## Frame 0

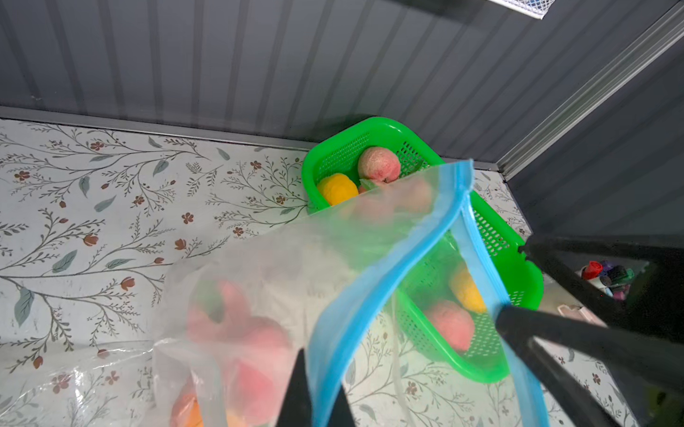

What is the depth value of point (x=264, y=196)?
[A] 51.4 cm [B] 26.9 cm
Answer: A
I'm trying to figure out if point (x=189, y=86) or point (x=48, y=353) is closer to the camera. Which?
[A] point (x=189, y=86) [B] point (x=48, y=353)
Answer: B
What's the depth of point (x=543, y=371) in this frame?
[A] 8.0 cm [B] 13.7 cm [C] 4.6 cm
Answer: B
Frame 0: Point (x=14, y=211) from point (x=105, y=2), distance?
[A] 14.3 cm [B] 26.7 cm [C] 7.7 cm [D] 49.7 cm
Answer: B
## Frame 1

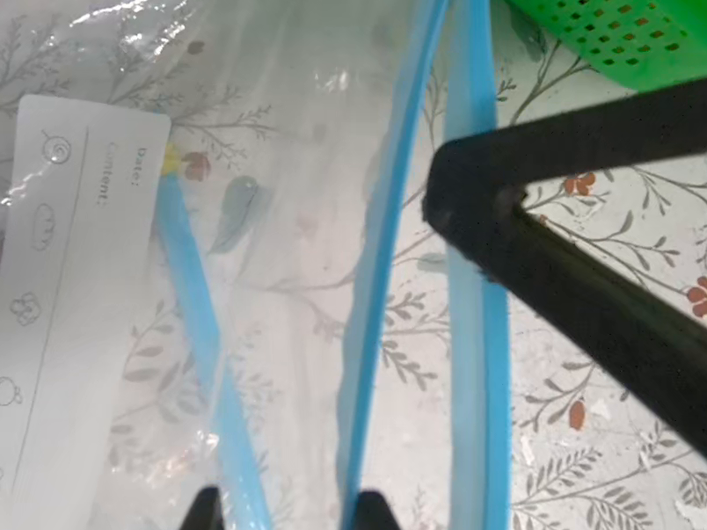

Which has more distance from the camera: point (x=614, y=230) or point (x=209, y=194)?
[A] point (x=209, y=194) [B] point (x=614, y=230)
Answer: B
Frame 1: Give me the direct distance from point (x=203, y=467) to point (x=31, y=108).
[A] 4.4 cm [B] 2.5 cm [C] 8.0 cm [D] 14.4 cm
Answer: D
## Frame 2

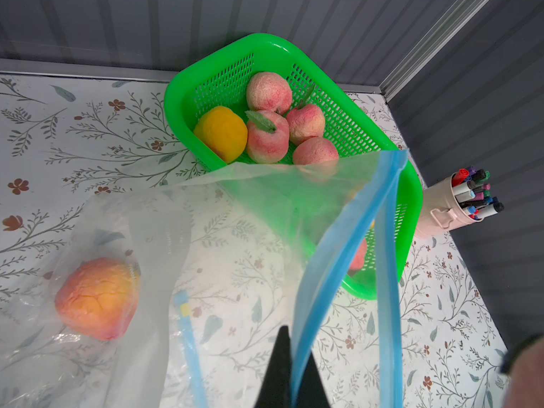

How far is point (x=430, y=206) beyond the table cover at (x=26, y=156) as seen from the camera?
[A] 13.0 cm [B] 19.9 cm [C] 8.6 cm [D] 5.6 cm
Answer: A
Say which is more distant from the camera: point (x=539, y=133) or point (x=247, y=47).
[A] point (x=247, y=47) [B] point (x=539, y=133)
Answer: B
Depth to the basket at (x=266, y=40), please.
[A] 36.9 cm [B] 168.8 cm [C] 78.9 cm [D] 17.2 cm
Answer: A
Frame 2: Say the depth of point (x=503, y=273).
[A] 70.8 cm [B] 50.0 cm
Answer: B
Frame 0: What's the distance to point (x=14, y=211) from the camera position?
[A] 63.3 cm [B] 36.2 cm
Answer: B
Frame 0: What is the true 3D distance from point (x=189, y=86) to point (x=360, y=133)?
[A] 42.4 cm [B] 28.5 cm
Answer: B
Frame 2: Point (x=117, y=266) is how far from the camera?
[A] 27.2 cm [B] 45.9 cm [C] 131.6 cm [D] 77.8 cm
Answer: A
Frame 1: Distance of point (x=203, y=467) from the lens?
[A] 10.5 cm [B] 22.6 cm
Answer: B
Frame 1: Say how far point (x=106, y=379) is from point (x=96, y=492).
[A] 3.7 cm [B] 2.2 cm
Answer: A
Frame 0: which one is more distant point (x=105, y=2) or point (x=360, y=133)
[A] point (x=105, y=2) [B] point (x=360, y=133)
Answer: B
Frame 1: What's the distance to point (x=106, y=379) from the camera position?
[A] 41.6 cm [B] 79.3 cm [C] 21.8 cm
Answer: C
